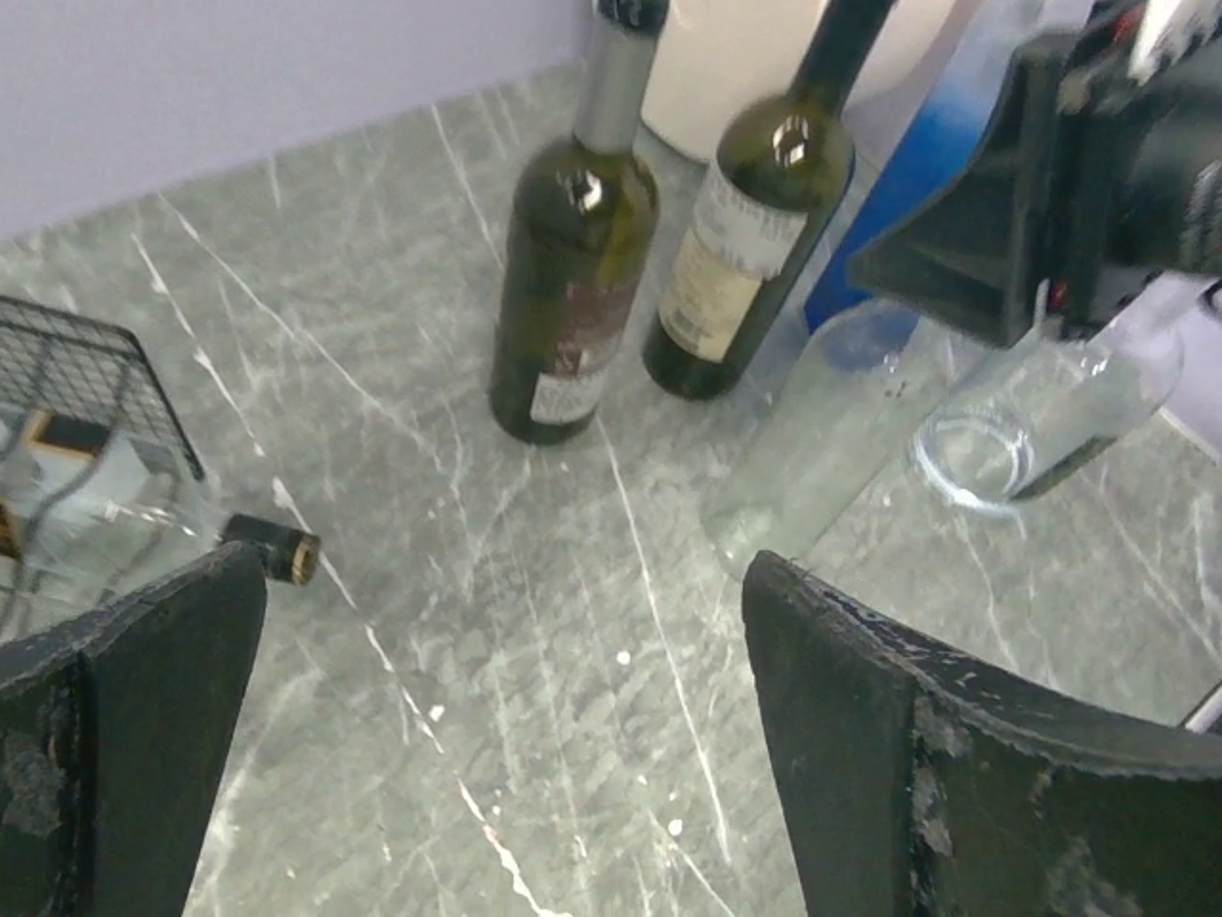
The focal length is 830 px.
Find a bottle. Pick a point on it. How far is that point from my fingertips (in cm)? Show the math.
Where the fingertips would meet: pixel (500, 560), depth ≈ 14.9 cm
Bottle: pixel (585, 218), depth ≈ 38.9 cm
Forward = object depth - fingertip depth = 38.9 - 14.9 = 24.0 cm
Right of the fingertips ≈ 3.0 cm
Down from the fingertips ≈ -13.3 cm
Straight-line distance = √(forward² + right² + down²) = √(24.0² + 3.0² + (-13.3)²) = 27.6 cm
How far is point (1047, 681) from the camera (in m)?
0.510
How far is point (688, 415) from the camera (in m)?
0.580
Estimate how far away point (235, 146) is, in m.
0.639
